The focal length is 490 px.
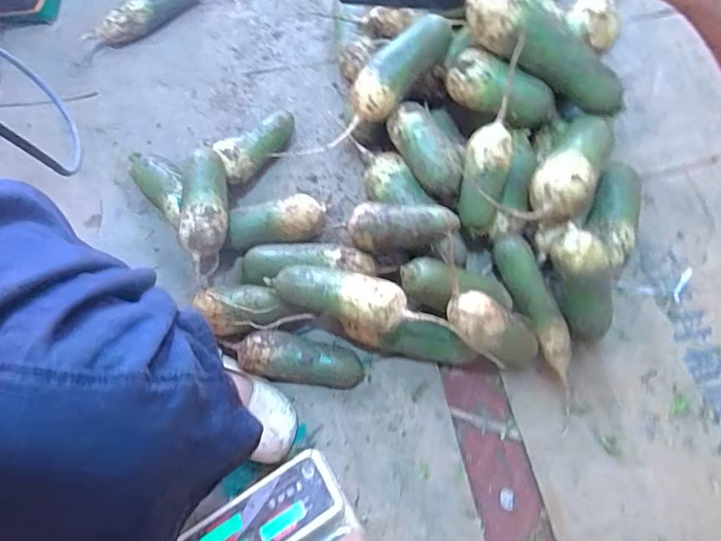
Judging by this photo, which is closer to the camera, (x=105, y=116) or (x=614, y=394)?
(x=614, y=394)

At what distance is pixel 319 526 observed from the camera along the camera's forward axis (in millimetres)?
538

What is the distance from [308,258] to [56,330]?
16.08 inches

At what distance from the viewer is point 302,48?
0.84 metres

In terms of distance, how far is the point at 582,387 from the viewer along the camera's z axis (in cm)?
66.9

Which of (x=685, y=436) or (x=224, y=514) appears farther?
(x=685, y=436)

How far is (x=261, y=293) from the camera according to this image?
0.65 metres

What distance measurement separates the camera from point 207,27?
0.85 meters

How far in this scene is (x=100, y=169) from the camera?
0.76 metres

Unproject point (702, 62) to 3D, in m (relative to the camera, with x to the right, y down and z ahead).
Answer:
(0.585, -0.355, 0.832)

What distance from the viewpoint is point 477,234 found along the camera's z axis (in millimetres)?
663

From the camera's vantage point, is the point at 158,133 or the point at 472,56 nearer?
the point at 472,56

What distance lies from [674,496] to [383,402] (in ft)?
1.25

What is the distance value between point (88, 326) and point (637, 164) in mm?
795

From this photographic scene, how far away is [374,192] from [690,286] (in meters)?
0.48

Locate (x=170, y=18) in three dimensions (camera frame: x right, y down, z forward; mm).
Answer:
(-331, -438, 846)

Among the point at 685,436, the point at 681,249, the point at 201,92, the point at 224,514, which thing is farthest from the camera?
the point at 201,92

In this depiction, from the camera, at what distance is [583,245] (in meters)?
0.61

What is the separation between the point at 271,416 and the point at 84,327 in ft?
1.27

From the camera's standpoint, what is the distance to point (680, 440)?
0.64 m

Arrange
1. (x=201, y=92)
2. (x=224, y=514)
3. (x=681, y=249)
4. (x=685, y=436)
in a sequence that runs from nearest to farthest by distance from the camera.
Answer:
(x=224, y=514)
(x=685, y=436)
(x=681, y=249)
(x=201, y=92)

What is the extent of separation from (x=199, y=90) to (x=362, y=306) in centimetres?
49.3

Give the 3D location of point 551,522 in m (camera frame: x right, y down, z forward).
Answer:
(0.241, 0.318, 0.615)
